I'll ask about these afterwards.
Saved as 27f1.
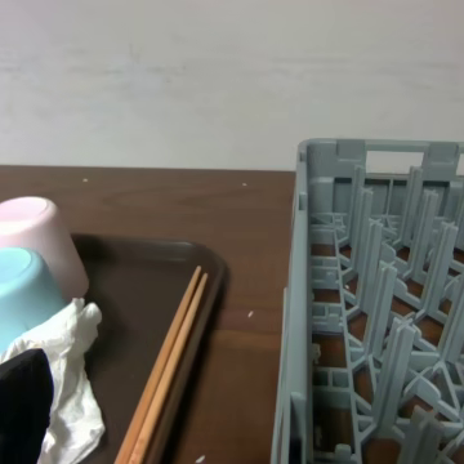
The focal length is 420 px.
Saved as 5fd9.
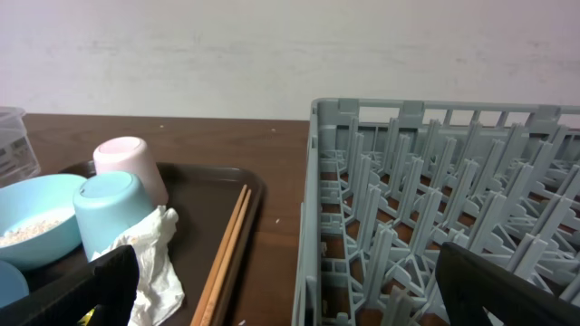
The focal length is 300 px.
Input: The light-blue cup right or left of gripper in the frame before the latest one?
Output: Left
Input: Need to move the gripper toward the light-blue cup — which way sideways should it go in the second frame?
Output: Left
